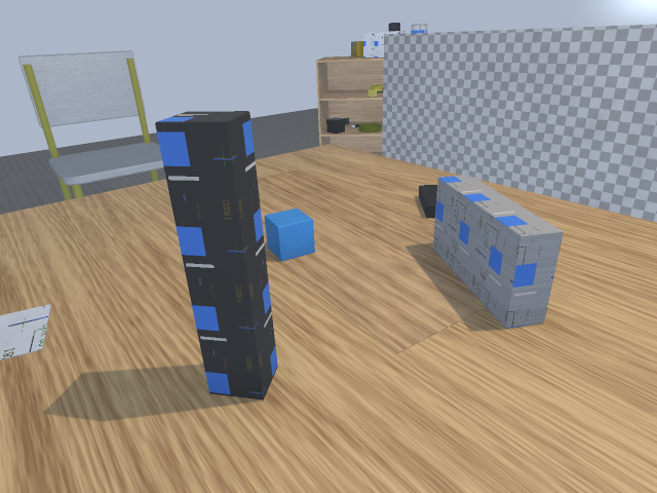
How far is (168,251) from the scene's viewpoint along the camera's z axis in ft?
1.94

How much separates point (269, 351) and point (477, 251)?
0.771 feet

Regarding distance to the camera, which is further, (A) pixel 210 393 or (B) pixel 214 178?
(A) pixel 210 393

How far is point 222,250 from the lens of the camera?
0.944 feet

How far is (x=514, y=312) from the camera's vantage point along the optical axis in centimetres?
40.4

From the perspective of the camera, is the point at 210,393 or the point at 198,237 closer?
the point at 198,237

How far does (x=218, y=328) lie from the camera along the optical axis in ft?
1.04

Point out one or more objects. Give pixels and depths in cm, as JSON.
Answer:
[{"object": "box", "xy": [222, 245], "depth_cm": 28.6}, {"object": "cube", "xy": [290, 234], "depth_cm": 54.1}]

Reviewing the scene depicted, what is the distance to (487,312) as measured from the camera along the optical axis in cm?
43.6

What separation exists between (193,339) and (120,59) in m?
1.86

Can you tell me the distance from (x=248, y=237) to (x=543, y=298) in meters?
0.28

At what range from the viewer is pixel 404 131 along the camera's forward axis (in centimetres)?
119.1

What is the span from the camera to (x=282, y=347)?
1.308ft

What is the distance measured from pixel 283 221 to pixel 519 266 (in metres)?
0.28

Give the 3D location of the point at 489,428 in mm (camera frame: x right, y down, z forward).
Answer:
(113, 128, 310)

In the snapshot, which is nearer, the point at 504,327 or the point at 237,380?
the point at 237,380

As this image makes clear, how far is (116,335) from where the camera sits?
1.394 feet

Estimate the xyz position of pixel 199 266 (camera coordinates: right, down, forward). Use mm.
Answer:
(-87, 14, 297)
